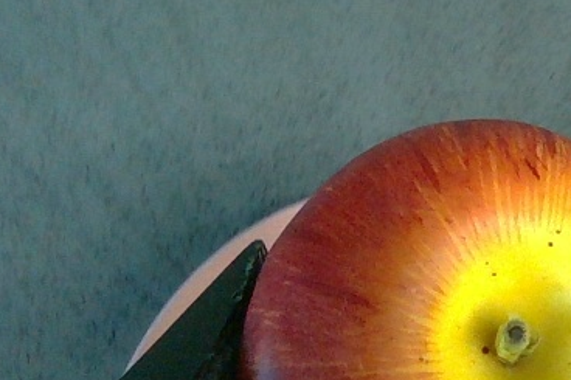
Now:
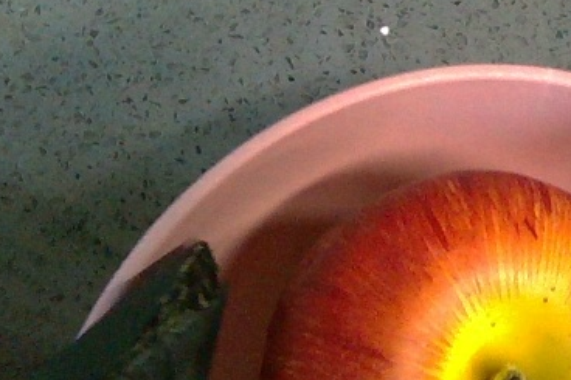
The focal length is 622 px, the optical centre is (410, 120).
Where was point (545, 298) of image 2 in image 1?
moved
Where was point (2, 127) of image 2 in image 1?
hidden
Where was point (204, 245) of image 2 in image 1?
on the gripper
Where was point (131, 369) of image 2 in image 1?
on the gripper
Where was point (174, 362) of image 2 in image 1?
on the gripper
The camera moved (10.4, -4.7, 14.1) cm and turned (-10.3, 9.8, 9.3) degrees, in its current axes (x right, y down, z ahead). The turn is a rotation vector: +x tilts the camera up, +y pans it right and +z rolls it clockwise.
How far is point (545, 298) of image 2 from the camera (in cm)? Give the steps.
In image 1: it moved, so can't triangulate
Estimated depth ≈ 8.8 cm
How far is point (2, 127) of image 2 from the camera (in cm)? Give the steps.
In image 1: hidden, so can't triangulate
Estimated depth ≈ 16.2 cm
